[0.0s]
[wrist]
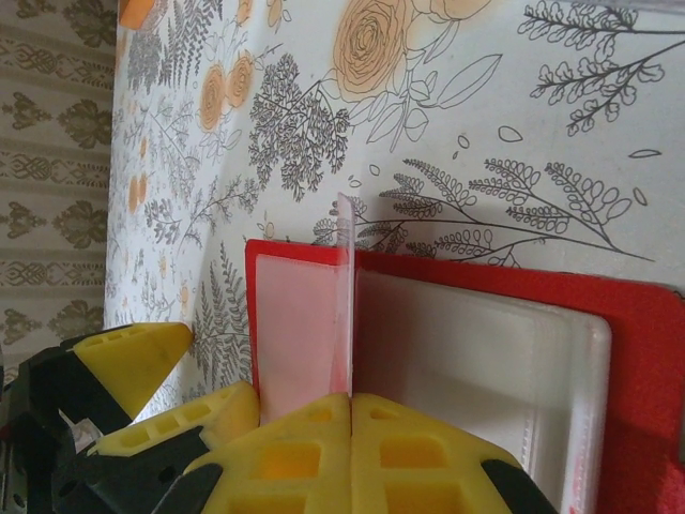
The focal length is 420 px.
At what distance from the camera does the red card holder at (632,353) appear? 0.076 m
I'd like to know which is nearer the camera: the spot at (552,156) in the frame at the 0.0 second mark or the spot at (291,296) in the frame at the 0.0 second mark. The spot at (552,156) in the frame at the 0.0 second mark
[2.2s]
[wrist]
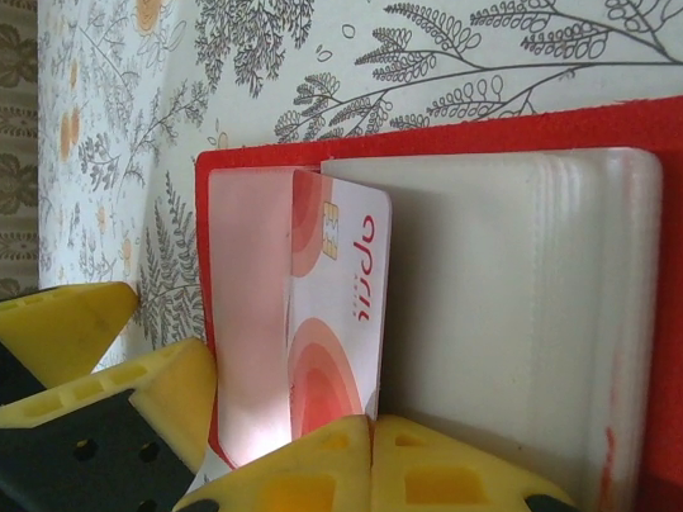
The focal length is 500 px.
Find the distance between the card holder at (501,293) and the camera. 0.076 m
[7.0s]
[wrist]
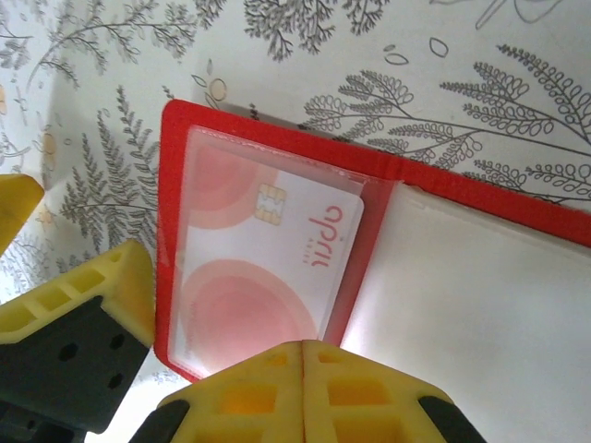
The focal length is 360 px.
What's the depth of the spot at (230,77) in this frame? 0.120 m
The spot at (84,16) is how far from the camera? 0.155 m
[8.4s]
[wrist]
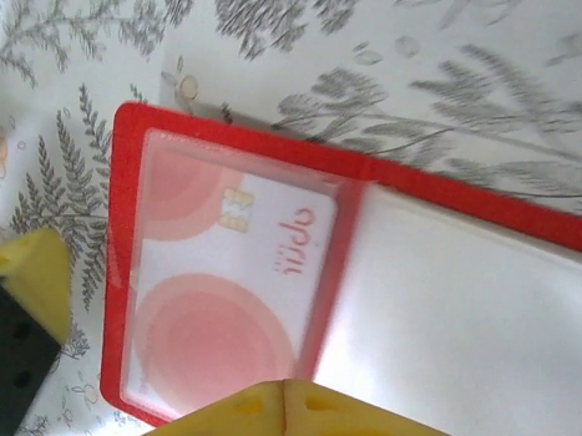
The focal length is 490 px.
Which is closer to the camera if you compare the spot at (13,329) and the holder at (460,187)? The holder at (460,187)
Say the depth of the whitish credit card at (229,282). 0.139 m
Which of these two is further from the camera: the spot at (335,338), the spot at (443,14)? The spot at (335,338)
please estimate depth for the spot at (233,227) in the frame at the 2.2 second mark 0.157 m
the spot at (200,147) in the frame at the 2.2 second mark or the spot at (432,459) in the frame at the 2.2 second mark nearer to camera The spot at (432,459) in the frame at the 2.2 second mark
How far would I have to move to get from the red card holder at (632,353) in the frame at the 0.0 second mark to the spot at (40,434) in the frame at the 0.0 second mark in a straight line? 0.224 m
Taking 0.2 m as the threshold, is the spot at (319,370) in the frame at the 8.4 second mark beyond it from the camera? No
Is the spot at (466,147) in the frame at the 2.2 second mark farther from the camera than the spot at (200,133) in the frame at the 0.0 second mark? No
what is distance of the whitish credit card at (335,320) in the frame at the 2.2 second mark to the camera 0.104 m
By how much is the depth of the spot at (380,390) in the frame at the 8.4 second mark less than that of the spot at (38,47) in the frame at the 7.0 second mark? 0.051 m
